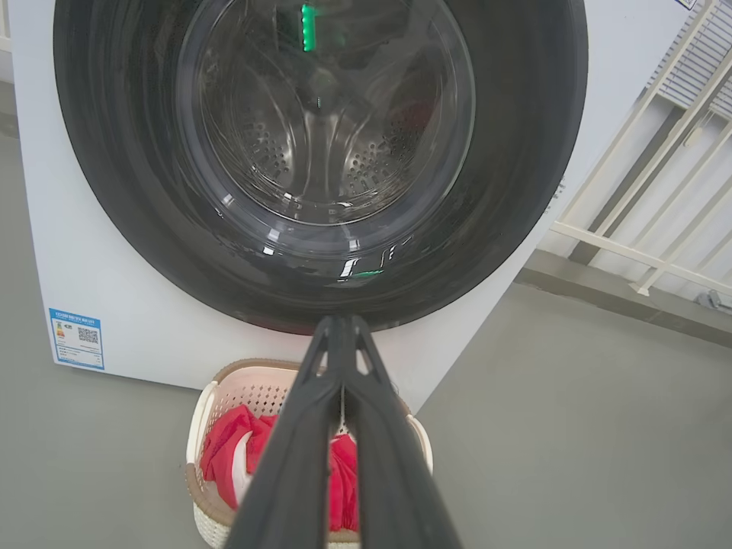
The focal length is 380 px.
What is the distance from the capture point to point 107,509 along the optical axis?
16.52 inches

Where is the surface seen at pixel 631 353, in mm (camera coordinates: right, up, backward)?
(872, -259, -1275)

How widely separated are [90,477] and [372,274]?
0.432 meters

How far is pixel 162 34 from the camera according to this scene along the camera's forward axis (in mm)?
301

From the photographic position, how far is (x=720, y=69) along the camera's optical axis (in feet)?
4.034

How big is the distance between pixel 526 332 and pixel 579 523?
0.564 m

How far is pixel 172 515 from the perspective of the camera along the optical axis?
0.440 m

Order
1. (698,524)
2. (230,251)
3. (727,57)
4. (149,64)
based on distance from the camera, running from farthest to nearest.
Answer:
1. (727,57)
2. (698,524)
3. (230,251)
4. (149,64)

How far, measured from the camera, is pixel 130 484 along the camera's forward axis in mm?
450

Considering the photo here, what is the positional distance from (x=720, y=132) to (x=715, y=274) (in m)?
0.701

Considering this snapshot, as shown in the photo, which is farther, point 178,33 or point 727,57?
point 727,57

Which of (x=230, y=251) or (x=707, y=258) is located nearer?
(x=230, y=251)

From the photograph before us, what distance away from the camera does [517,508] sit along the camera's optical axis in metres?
0.630

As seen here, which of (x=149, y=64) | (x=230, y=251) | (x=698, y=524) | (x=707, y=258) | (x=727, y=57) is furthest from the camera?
(x=707, y=258)

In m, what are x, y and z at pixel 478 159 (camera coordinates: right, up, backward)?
(0.116, 0.118, -0.390)

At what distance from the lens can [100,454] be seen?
1.522ft

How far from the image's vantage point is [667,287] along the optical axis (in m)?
1.762

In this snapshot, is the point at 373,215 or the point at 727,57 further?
the point at 727,57

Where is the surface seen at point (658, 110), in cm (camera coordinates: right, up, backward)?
(105.8, 59.2, -136.8)

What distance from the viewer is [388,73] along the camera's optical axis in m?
0.368

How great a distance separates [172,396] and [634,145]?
1713mm

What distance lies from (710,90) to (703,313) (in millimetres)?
961

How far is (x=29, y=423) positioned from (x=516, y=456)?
788 mm
